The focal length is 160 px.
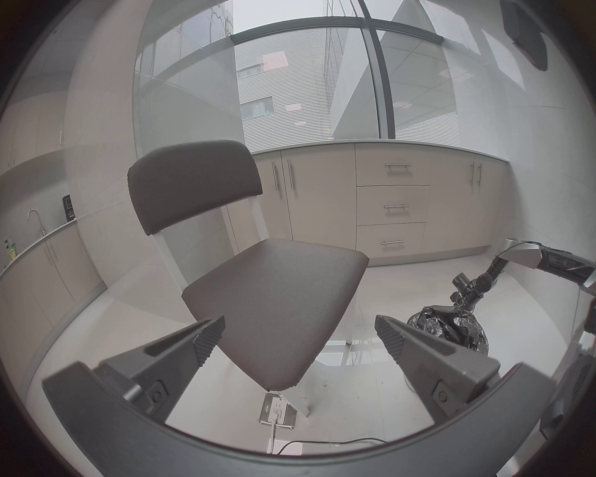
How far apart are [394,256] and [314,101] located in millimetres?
1311

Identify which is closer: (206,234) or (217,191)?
(217,191)

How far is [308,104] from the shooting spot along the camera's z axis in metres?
1.056

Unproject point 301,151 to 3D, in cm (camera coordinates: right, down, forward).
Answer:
(2.1, -44.2, 74.8)

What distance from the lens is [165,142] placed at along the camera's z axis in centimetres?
48.3

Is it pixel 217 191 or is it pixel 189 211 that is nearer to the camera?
pixel 189 211

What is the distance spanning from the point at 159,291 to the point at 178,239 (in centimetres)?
39.0

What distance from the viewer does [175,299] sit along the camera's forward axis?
2.265ft

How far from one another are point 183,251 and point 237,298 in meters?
0.482

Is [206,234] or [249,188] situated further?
[206,234]

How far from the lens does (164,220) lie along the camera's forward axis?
305 millimetres

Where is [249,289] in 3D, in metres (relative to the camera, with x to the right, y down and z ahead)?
(-0.106, 0.110, 0.336)

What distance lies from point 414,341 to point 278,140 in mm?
1465

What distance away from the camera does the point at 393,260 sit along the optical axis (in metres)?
1.012

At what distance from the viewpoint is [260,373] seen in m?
0.173

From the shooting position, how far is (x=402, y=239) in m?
0.889

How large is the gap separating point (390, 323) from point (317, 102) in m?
1.505

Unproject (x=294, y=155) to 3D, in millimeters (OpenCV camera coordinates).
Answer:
(-15, -425, 759)

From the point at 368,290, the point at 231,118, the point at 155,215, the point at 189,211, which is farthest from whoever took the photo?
the point at 231,118

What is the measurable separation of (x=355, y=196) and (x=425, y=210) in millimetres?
448

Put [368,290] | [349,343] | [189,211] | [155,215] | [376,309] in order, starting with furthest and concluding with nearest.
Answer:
[368,290] > [376,309] > [349,343] > [189,211] > [155,215]

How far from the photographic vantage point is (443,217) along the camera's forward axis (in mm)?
786

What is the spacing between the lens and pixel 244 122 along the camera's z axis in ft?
3.818
